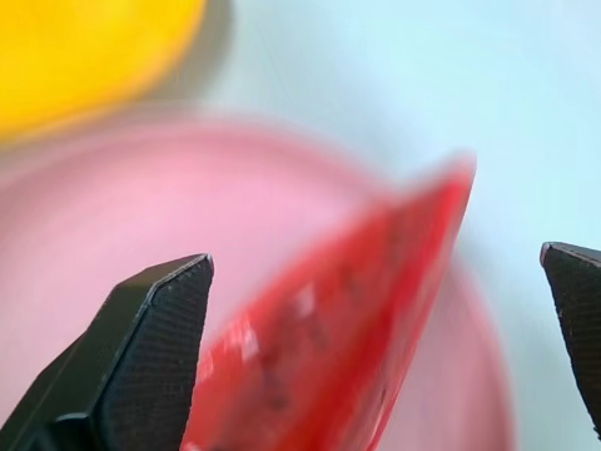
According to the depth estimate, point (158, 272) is 88 mm from the camera.
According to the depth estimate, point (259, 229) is 185 mm from the camera.
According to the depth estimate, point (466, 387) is 166 mm from the camera.
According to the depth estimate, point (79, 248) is 166 mm from the camera.
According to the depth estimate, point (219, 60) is 224 mm from the camera.
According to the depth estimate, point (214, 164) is 191 mm from the camera.
